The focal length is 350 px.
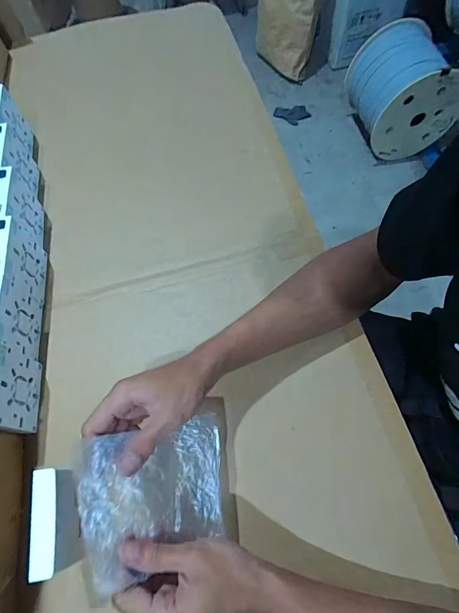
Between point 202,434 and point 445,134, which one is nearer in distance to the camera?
point 202,434

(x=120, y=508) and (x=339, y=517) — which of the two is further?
(x=339, y=517)

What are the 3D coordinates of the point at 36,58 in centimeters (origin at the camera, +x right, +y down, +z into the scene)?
(-40.9, -51.9, 76.2)

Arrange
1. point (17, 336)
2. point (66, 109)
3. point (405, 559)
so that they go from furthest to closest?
1. point (66, 109)
2. point (17, 336)
3. point (405, 559)

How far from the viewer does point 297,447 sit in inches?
15.02

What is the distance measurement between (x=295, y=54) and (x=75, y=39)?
50.97 inches

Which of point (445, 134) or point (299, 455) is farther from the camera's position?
point (445, 134)

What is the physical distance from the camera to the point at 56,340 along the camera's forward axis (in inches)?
17.84

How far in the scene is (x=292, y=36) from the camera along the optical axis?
165.8 centimetres

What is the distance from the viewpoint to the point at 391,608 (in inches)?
10.82

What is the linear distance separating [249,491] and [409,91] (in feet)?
4.739

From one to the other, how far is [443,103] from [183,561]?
1693 mm

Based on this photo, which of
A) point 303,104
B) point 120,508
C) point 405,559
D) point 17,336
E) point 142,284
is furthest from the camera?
point 303,104

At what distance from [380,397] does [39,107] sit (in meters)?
0.938

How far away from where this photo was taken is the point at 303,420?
1.281 ft

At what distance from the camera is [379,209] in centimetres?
143.1

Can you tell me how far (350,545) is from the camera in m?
0.338

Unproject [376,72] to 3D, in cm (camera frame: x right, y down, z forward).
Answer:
(56.5, -89.1, 141.7)

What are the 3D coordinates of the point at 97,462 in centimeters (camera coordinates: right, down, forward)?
(-11.7, 13.9, 29.3)

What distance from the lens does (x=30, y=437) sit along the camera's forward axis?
39.5 cm

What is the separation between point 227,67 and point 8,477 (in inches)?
37.19

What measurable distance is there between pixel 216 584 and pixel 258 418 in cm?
16.8

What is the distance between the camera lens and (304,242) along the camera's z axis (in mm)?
499
